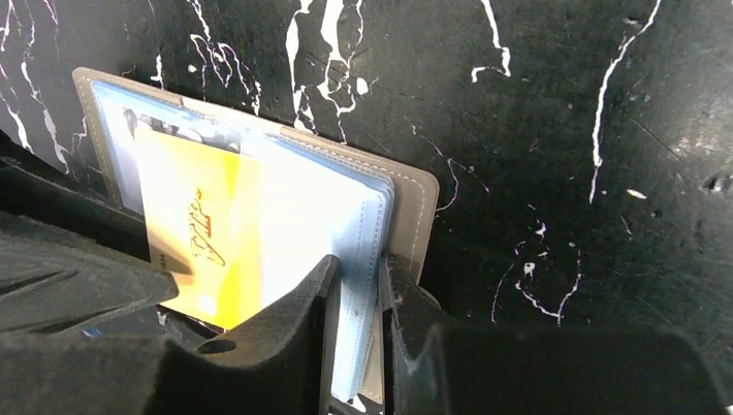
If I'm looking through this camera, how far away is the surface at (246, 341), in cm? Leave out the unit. 7.8
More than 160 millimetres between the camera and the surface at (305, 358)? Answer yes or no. No.
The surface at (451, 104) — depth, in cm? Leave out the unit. 12.2
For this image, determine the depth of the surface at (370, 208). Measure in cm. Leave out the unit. 13.9
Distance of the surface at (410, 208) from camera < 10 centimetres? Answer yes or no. No.
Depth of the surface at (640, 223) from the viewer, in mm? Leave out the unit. 109
